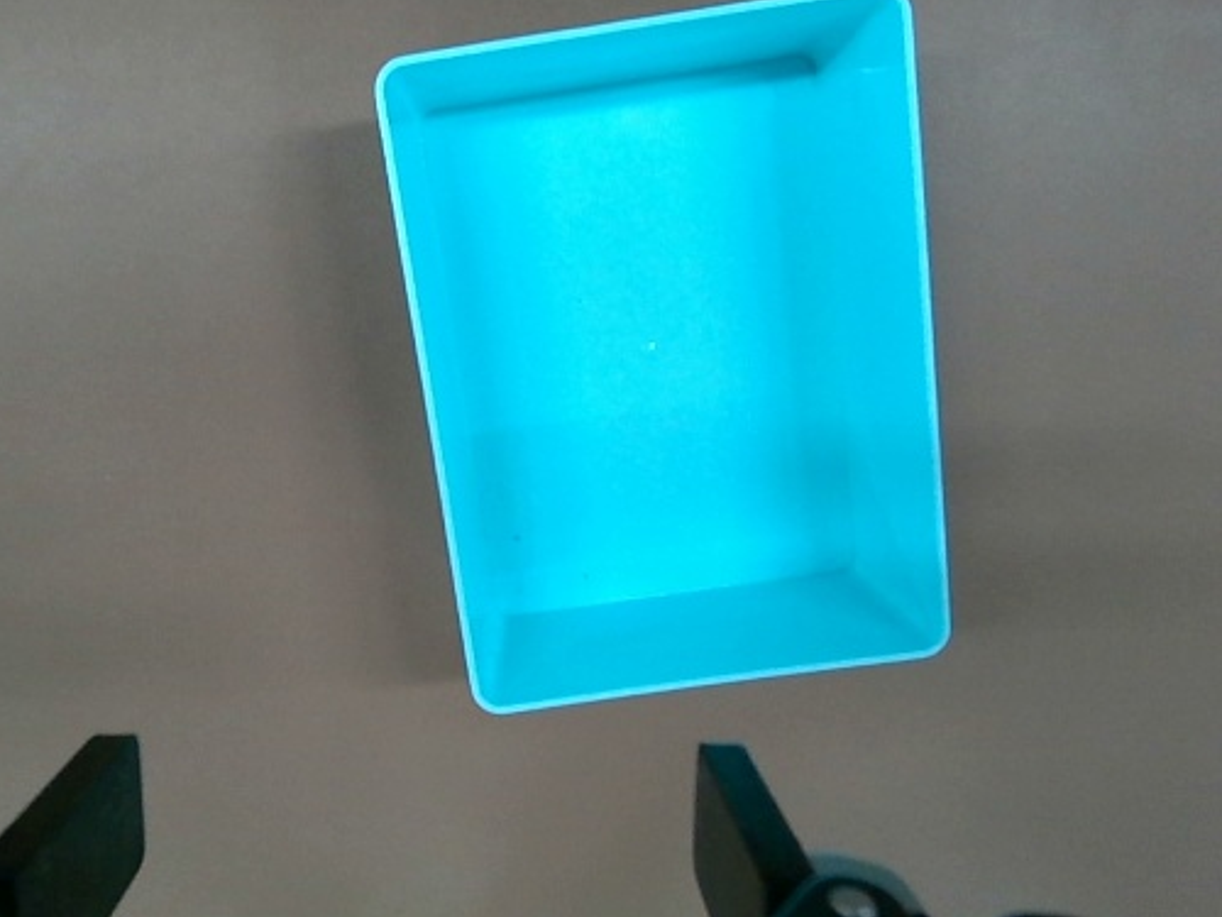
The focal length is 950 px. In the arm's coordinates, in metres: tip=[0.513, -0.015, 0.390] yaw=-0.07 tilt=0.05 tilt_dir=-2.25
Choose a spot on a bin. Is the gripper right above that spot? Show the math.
Bin: pixel (428, 387)
Going straight down, the gripper lands at: (484, 411)
Offset right in the image ≈ -0.023 m
Offset up in the image ≈ 0.027 m
Image right, in the arm's axes = (cos(yaw), sin(yaw)) = (cos(-0.07), sin(-0.07)) = (0.998, -0.070)
Image up, in the arm's axes = (-sin(yaw), cos(yaw)) = (0.070, 0.998)
Move = offset right × image right + offset up × image up = -0.023 × (0.998, -0.070) + 0.027 × (0.070, 0.998) = (-0.021, 0.029) m
New position = tip + move = (0.513, -0.015) + (-0.021, 0.029) = (0.492, 0.014) m
Length of the move = √((-0.021)² + 0.029²) = 0.036 m
Lined up (within 0.02 m)? 0.036 ≥ 0.02, so no
